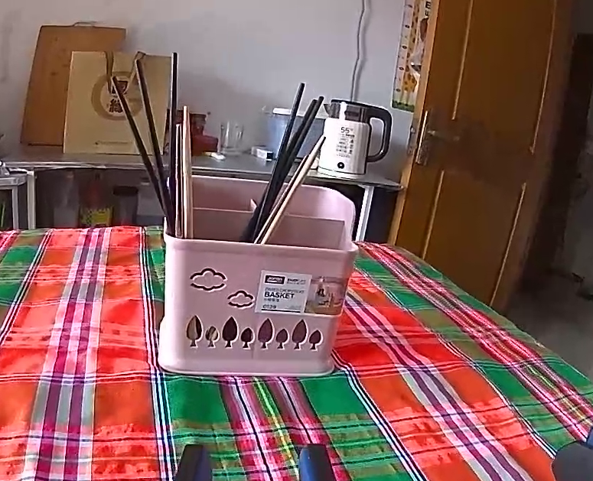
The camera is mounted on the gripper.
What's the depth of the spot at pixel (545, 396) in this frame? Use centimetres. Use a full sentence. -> The distance from the camera to the spot at pixel (545, 396) is 40.2 centimetres.
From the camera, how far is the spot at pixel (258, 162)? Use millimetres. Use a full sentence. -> The range from the camera to the spot at pixel (258, 162) is 1527 millimetres.
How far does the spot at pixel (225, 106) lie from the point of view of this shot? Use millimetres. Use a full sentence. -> The range from the camera to the spot at pixel (225, 106) is 1692 millimetres.
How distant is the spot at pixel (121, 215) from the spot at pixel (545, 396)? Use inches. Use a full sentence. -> The spot at pixel (121, 215) lies at a distance from the spot at pixel (545, 396) of about 56.9 inches.
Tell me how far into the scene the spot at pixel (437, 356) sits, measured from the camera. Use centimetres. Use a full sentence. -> The range from the camera to the spot at pixel (437, 356) is 44.1 centimetres.
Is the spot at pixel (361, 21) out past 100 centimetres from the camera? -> Yes
